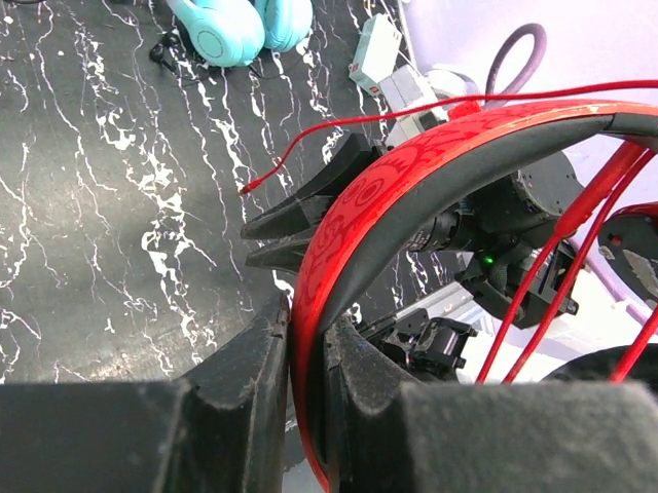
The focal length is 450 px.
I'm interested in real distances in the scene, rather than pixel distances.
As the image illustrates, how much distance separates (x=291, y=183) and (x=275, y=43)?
0.583 ft

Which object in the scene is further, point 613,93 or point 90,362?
point 613,93

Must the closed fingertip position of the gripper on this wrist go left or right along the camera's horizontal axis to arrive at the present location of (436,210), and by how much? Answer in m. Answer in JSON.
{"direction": "right", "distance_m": 0.036}

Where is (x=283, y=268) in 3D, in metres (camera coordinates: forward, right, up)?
(0.349, -0.036, -0.017)

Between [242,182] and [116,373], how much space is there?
0.264 m

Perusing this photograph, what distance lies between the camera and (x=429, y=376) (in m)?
0.583

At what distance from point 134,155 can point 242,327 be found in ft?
0.770

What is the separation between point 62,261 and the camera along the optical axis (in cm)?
42.5

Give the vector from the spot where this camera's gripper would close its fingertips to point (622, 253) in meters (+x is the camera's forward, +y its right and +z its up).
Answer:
(0.029, 0.124, 0.016)

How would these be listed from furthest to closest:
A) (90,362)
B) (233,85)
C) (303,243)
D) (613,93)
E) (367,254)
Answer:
(613,93), (233,85), (90,362), (303,243), (367,254)

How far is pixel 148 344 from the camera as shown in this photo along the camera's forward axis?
0.470 metres

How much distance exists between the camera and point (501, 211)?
0.319 meters

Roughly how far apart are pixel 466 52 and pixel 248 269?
530mm

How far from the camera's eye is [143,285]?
472mm

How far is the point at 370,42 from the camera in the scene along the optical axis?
2.250 feet

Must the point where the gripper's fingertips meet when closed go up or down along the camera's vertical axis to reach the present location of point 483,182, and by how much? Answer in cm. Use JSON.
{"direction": "up", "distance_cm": 3.6}

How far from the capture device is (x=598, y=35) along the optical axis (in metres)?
0.616

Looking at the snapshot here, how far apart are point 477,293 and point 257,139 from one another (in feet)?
1.132

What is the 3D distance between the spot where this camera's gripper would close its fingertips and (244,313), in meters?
0.414

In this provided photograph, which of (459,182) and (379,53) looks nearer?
(459,182)

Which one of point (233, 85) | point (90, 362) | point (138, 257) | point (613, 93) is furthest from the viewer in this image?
point (613, 93)

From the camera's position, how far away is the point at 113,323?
1.475 ft

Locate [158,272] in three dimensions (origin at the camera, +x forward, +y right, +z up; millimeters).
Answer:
(484, -189, -29)

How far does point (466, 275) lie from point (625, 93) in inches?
16.78

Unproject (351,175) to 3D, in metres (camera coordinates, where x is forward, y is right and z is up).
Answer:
(0.334, 0.016, 0.053)

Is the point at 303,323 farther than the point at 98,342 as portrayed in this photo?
No

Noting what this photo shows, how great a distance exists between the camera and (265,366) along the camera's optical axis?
0.278 feet
